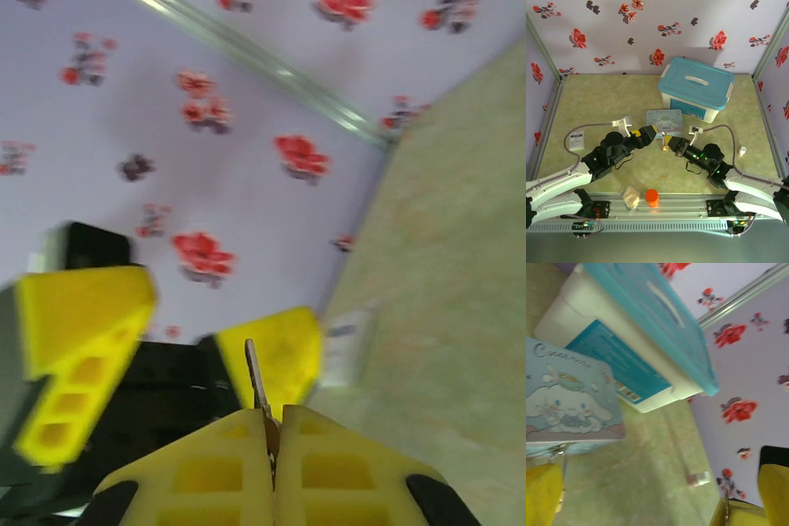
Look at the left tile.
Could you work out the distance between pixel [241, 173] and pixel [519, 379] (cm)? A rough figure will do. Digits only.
60
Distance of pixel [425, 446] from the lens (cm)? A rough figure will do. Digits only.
36
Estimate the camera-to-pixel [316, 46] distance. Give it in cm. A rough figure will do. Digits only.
74
